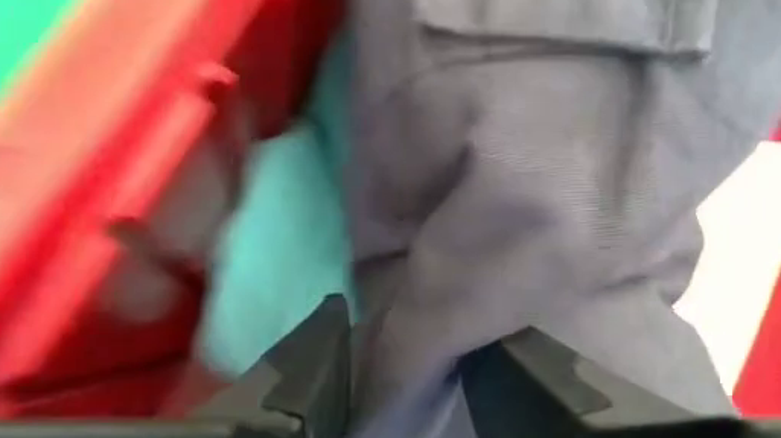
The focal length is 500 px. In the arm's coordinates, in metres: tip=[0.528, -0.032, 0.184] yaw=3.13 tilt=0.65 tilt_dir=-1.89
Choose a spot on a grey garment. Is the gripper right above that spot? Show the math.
Grey garment: pixel (416, 304)
Where the gripper would land: (401, 329)
Gap right in the image ~ -0.004 m
Gap up in the image ~ 0.003 m
Image right, in the arm's axes = (cos(yaw), sin(yaw)) = (cos(3.13), sin(3.13)) = (-1.000, 0.012)
Image up, in the arm's axes = (-sin(yaw), cos(yaw)) = (-0.012, -1.000)
Move = gap right * image right + gap up * image up = -0.004 * (-1.000, 0.012) + 0.003 * (-0.012, -1.000) = (0.004, -0.003) m
Goal = tip + move = (0.528, -0.032) + (0.004, -0.003) = (0.532, -0.035) m
Length of the move = sqrt(0.004**2 + (-0.003)**2) = 0.005 m
Lined up (within 0.02 m)? 0.005 < 0.02, so yes
